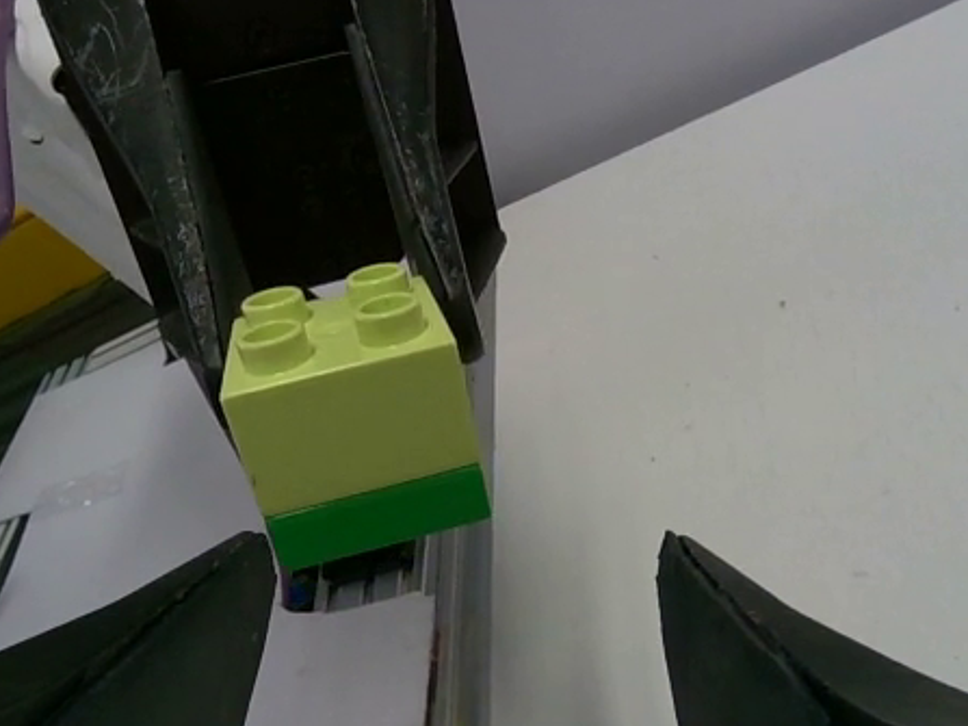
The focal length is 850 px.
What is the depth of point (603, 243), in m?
0.667
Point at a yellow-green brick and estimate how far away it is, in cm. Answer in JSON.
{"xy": [343, 391], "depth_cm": 11.1}
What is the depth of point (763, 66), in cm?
70.8
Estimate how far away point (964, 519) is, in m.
0.399
